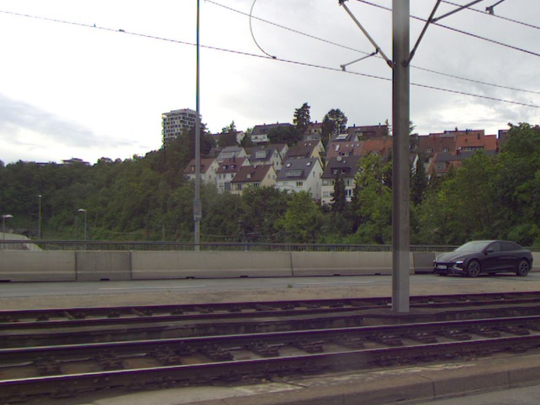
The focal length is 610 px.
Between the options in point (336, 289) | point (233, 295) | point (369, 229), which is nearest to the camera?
point (233, 295)

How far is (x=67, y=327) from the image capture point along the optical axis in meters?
8.24

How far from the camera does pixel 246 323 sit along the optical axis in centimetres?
940

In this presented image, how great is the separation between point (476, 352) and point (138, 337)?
4290 millimetres

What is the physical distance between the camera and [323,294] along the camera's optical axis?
13276 millimetres

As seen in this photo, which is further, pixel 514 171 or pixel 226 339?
pixel 514 171

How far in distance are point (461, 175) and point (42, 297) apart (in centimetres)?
5320

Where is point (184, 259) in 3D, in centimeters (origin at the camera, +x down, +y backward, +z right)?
(188, -2095, -288)

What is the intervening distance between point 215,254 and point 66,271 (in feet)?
16.5

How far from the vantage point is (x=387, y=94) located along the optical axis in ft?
36.6

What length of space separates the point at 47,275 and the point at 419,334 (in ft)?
43.3

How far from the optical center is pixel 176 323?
29.3 ft

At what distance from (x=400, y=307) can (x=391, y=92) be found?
374 cm

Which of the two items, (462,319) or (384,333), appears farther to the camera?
(462,319)

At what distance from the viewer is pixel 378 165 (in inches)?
3118

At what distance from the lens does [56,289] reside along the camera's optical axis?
47.5ft

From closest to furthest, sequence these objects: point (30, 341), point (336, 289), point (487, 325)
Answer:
point (30, 341)
point (487, 325)
point (336, 289)

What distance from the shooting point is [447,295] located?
45.7ft

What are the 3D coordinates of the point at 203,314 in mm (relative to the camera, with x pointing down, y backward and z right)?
(1813, -10360, -1107)

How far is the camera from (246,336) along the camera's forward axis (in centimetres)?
831

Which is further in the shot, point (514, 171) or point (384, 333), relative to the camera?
point (514, 171)

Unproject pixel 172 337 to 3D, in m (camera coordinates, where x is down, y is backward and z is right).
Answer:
(1.66, -7.81, -1.23)

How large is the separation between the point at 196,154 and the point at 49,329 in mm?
15991
